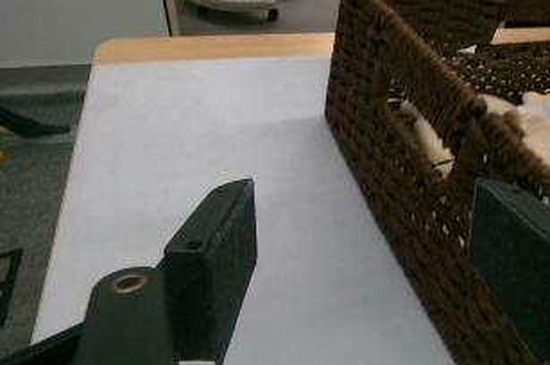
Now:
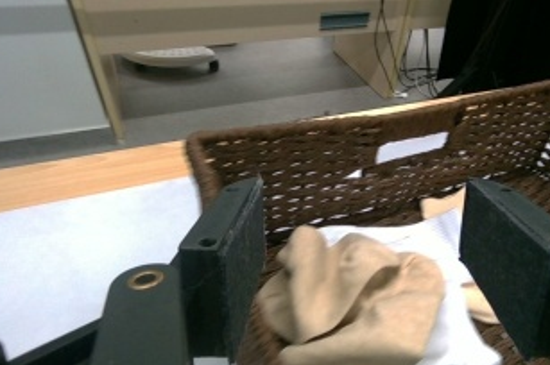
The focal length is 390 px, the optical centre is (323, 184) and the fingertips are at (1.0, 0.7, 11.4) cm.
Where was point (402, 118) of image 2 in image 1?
out of view
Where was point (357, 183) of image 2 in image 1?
[472, 58]
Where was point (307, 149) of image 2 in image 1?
[436, 9]
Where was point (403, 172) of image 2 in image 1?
[514, 57]
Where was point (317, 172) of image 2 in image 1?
[439, 39]
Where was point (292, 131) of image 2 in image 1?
out of view
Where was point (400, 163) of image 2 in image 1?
[513, 47]
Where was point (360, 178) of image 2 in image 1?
[475, 54]
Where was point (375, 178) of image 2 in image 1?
[488, 56]
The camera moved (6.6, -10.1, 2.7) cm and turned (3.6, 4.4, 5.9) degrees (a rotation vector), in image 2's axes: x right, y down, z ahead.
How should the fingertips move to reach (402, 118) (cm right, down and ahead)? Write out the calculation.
Match in image 1: out of view, so can't triangulate
Depth ≈ 31.9 cm
Right of the camera = (x - centre x) × depth / focal length = (402 - 323) × 31.9 / 390 = 6.5 cm
Down from the camera = (y - centre y) × depth / focal length = (118 - 184) × 31.9 / 390 = -5.4 cm
Offset = (right, down, depth) - fingertips = (6.5, -5.4, 31.9) - (1.0, 0.7, 11.4) = (5.5, -6.1, 20.5) cm
Between the fingers? no
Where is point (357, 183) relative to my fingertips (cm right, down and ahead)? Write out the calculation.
Match in image 1: (472, 58)
Lens distortion: small
With the camera's turn undone = (472, 58) rotated by (-3.6, -4.4, -5.9) degrees = (424, 75)
Disparity in y = 75 - 183 = -108 px
Pixels from centre = 75 - 184 = -109 px
Depth = (focal length × move down - pixels from centre × move ahead) / disparity = (390 × (-10.1) - (-109) × 2.7) / (-108) = (-3939 - (-294.3)) / (-108) = -3644.7 / (-108) = 33.7 cm
Right of the camera = (x - centre x) × depth / focal length = (357 - 323) × 33.7 / 390 = 2.9 cm
Down from the camera = (y - centre y) × depth / focal length = (183 - 184) × 33.7 / 390 = -0.1 cm
Offset = (right, down, depth) - fingertips = (2.9, -0.1, 33.7) - (1.0, 0.7, 11.4) = (1.9, -0.8, 22.3) cm
Between the fingers? no
